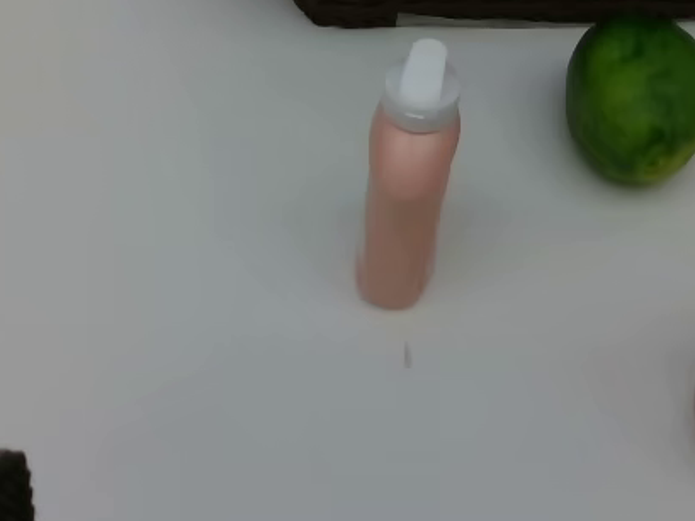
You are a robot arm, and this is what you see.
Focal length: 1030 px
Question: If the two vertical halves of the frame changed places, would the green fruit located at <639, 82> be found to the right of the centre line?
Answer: no

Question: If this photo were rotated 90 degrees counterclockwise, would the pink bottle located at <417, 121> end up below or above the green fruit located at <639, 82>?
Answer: below

